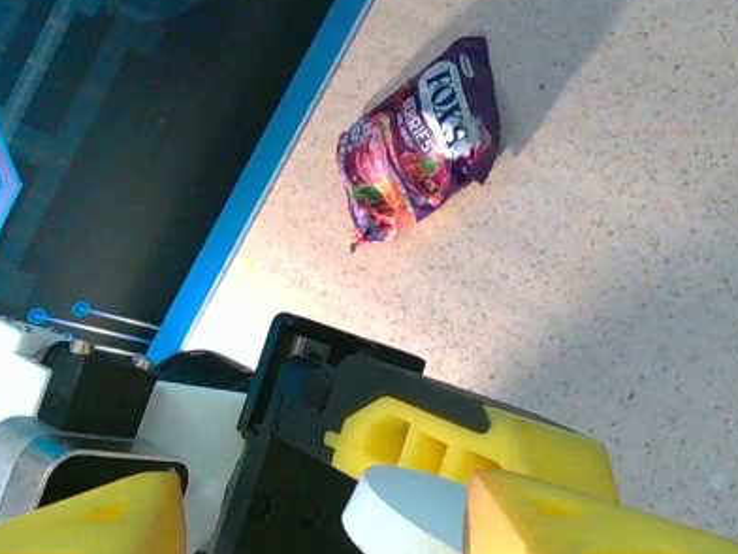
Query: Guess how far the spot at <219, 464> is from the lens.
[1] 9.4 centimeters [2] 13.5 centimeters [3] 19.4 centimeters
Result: 3
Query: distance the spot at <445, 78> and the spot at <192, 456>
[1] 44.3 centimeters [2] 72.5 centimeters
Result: 1
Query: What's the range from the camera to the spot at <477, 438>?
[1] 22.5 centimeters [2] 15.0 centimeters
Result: 2
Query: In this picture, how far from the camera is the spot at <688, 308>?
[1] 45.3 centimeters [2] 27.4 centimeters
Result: 1
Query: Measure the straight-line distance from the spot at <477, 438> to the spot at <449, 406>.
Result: 0.9 centimeters.
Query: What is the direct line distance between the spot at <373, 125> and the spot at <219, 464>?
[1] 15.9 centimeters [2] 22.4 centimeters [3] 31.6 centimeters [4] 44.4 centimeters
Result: 4
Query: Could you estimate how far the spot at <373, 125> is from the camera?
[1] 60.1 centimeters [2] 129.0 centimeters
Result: 1
